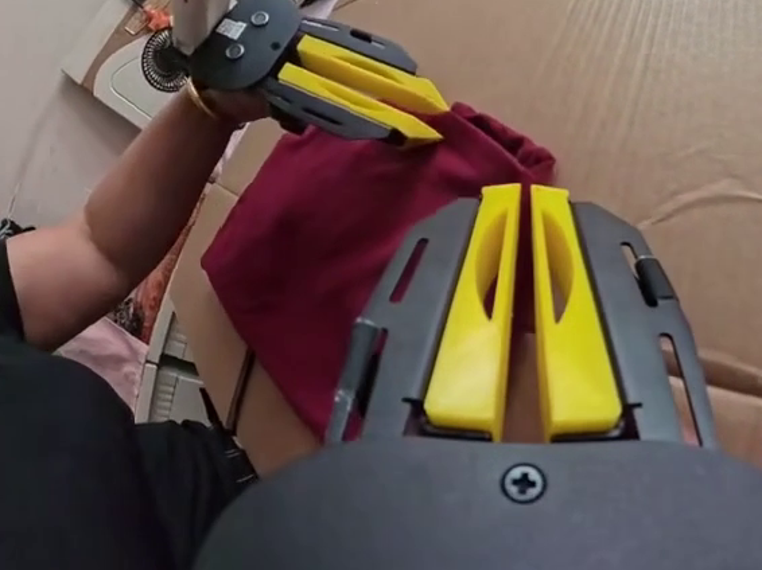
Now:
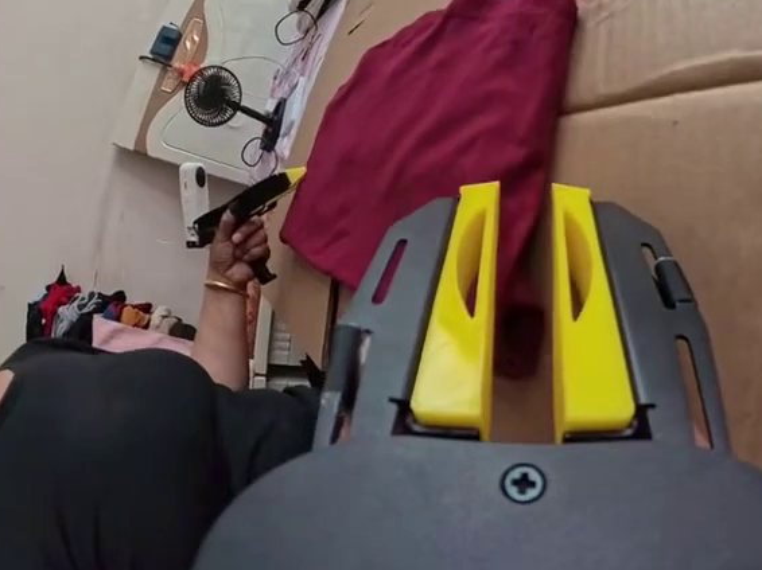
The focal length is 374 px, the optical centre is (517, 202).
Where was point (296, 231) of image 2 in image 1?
[221, 268]
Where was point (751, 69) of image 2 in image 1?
[729, 378]
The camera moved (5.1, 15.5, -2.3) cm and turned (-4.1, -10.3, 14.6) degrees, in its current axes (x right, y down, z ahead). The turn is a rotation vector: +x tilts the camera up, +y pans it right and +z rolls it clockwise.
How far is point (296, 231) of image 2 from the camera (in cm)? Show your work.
Same point in image 1: (221, 268)
Lens distortion: too large to triangulate
Depth ≈ 74.2 cm
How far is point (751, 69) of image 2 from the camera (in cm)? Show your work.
Same point in image 1: (729, 378)
Lens distortion: too large to triangulate
Depth ≈ 22.1 cm
